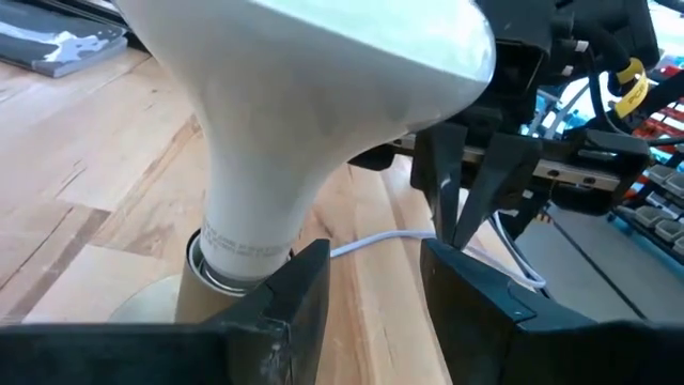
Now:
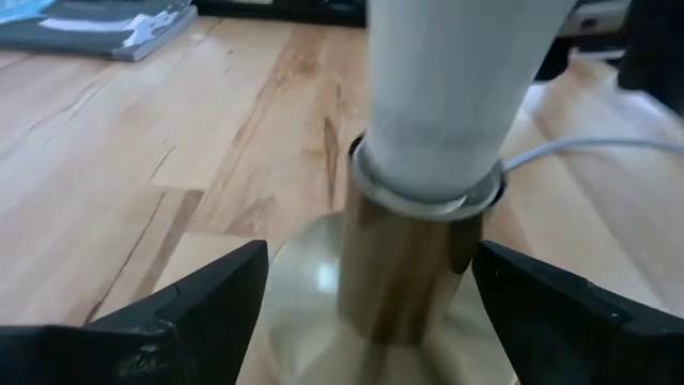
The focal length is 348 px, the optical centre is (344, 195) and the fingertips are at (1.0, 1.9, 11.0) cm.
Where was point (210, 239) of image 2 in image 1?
[109, 252]
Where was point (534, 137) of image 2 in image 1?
[389, 221]
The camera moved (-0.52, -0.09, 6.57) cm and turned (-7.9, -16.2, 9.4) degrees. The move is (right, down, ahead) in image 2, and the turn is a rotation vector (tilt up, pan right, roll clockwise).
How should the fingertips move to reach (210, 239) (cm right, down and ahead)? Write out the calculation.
In image 1: (109, 252)
Lens distortion: small, but there's too little parallax to triangulate reliably
Depth ≈ 16.6 cm
Right of the camera = (x − centre x) × depth ÷ focal length = (210 − 344) × 16.6 ÷ 348 = -6.4 cm
Down from the camera = (y − centre y) × depth ÷ focal length = (239 − 195) × 16.6 ÷ 348 = 2.1 cm
From the fingertips = (right, down, depth) − fingertips = (-6.4, 2.1, 16.6) − (1.0, 1.9, 11.0) = (-7.4, 0.2, 5.6) cm
Would the fingertips close on that exact spot? no
